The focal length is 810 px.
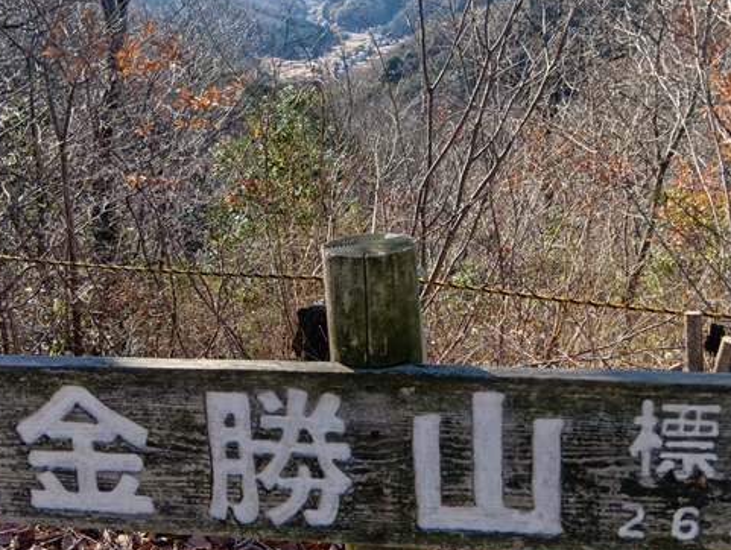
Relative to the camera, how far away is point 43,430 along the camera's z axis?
148 centimetres

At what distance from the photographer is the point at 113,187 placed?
5.58 metres

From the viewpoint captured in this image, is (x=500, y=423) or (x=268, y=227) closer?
(x=500, y=423)

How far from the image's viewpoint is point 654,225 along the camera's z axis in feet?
15.2

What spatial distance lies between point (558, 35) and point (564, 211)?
2.14 meters

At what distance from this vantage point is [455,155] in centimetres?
686

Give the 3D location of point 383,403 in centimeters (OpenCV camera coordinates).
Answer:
(3, 22, 136)

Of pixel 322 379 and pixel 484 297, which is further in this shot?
pixel 484 297

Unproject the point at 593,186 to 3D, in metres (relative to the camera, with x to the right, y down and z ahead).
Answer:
(1.65, -0.64, 5.78)

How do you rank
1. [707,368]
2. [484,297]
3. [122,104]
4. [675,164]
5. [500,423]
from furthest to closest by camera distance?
[675,164]
[122,104]
[484,297]
[707,368]
[500,423]

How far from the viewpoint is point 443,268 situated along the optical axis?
3.95m

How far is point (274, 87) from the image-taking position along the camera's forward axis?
484 cm

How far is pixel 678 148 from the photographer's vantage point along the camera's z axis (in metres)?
6.84

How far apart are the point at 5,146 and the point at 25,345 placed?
185 centimetres

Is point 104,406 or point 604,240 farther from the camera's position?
point 604,240

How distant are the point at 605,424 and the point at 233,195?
592 cm

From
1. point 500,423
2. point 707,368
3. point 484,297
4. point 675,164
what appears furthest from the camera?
point 675,164

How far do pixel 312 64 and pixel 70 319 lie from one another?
2062mm

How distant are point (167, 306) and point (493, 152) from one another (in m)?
2.10

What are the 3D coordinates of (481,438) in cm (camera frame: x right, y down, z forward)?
(19, 27, 135)

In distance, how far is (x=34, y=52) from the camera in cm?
409

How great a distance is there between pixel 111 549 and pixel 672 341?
3192 mm

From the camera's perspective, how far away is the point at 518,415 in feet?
4.37
